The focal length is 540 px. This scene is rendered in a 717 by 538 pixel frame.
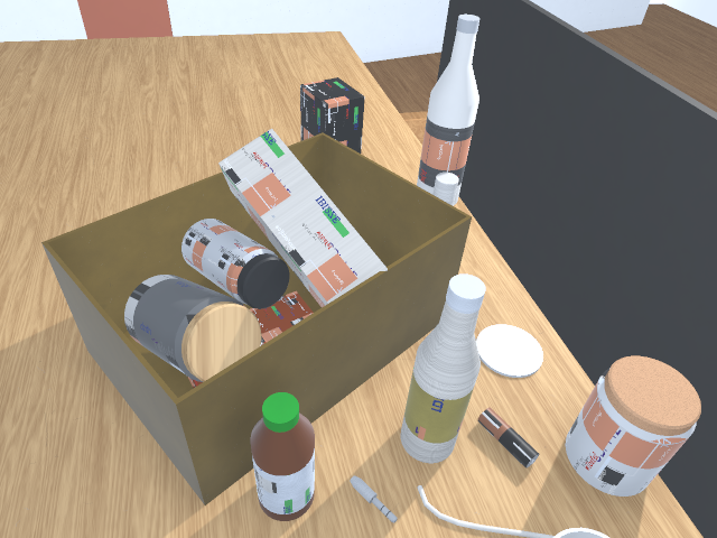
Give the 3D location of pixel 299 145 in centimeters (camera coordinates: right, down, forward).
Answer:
(-8.0, -16.8, 72.8)

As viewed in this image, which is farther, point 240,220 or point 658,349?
point 658,349

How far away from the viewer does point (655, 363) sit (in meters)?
0.526

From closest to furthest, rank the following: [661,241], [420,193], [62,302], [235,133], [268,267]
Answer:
[268,267] → [420,193] → [62,302] → [661,241] → [235,133]

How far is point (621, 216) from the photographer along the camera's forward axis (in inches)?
41.45

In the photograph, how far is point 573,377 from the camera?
669 mm

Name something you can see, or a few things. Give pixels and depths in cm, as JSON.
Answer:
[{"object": "battery", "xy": [508, 437], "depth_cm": 57.8}, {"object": "bottle", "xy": [444, 374], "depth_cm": 47.8}, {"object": "jar", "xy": [235, 263], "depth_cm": 53.3}, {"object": "plug", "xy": [371, 497], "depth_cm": 52.9}]

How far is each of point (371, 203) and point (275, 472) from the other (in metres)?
0.395

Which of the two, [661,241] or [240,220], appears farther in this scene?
[661,241]

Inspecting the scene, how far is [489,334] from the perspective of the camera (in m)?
0.710

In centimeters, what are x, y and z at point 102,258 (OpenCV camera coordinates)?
(-28.6, -1.2, 60.0)

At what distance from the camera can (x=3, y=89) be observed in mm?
1177

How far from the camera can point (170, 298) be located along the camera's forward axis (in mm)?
547

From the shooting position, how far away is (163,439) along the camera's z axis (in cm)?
53.5

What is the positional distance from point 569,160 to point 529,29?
13.32 inches

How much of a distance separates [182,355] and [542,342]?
45.8cm

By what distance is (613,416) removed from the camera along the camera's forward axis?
19.68 inches

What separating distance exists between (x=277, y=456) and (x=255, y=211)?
244mm
